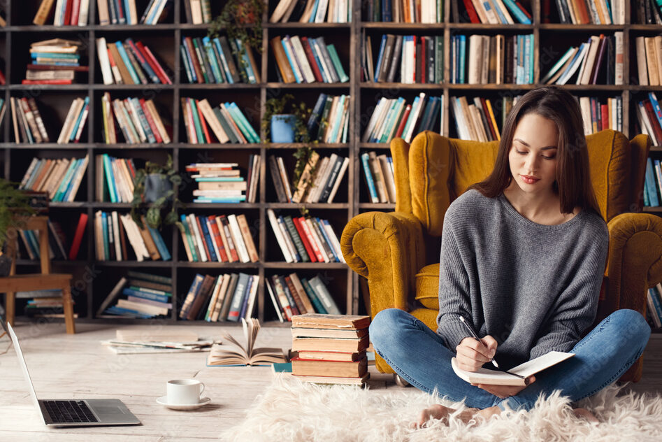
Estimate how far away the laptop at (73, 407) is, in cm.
159.1
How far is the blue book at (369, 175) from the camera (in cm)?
325.2
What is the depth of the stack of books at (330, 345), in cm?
196.0
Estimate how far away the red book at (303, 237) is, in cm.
328.3
